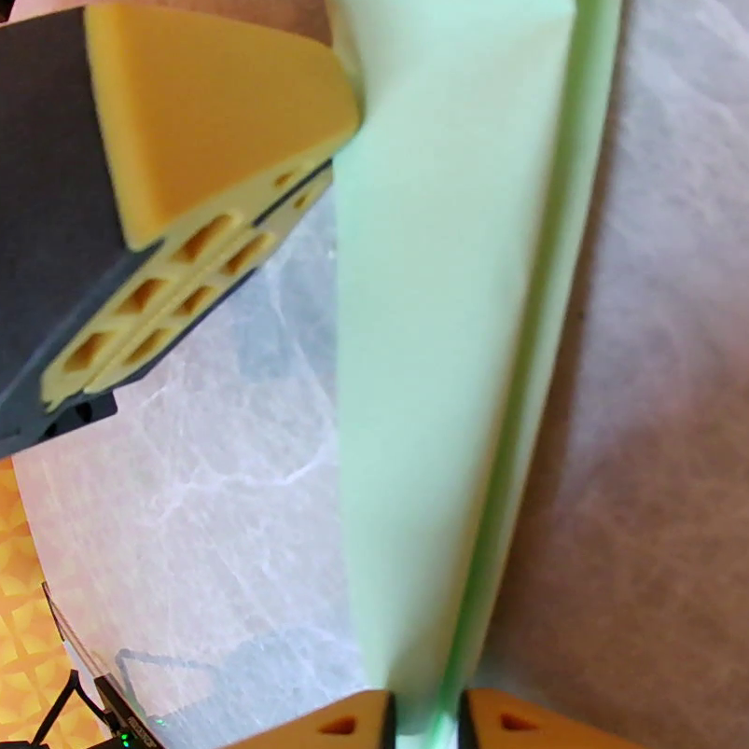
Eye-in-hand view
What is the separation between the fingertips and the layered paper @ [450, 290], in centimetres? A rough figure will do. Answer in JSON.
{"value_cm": 6}
